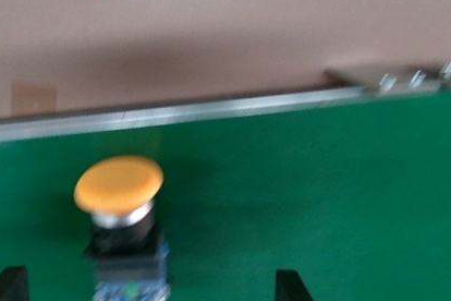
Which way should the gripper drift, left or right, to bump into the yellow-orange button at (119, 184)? left
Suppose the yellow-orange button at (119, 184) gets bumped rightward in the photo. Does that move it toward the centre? yes
